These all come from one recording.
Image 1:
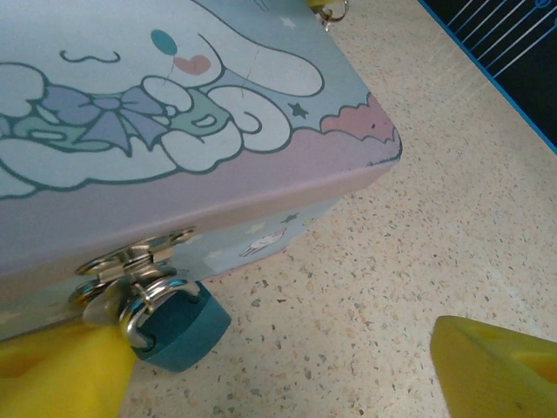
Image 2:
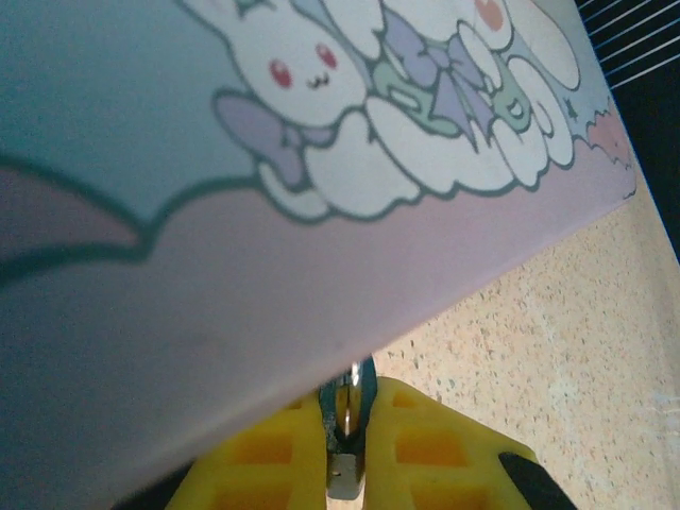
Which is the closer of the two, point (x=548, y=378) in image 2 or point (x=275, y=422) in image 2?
Point (x=275, y=422) in image 2.

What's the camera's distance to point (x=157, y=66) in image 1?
2.9 inches.

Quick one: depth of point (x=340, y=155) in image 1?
3.5 inches.

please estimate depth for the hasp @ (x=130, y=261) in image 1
2.6 inches.

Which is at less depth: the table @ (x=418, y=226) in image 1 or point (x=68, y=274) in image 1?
Point (x=68, y=274) in image 1.

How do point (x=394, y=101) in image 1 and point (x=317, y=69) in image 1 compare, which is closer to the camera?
Point (x=317, y=69) in image 1.

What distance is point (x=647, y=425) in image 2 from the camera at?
10.8 inches.

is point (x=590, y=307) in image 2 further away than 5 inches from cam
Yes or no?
Yes.

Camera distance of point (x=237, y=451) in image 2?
2.5 inches.

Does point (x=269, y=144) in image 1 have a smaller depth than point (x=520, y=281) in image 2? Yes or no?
Yes.

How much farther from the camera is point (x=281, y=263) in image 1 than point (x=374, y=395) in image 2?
2.9 inches.

